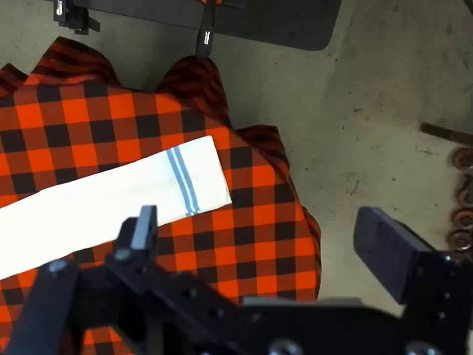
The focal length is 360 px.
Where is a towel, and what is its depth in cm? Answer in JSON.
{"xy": [69, 218], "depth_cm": 69.7}
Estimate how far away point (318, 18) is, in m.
0.569
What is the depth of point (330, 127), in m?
1.340
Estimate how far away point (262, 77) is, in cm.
129.3
